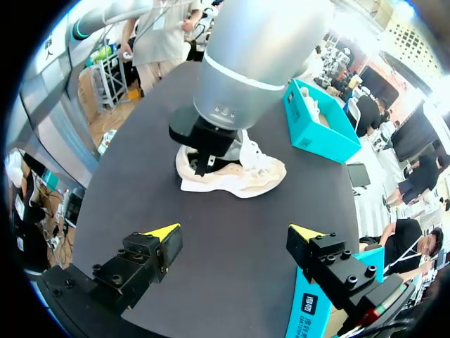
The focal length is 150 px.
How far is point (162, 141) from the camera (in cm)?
41.1
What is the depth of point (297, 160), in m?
0.50
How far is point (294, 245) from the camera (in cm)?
9.1
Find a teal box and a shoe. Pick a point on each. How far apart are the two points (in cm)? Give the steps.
Teal box: at (336, 142), depth ≈ 46.1 cm
Shoe: at (247, 177), depth ≈ 34.0 cm
Gap in the image plane ≈ 37.9 cm
Depth gap = 46.1 − 34.0 = 12.1 cm
Straight-line distance = √(gap in the image plane² + depth gap²) = √(37.9² + 12.1²) = 39.8 cm
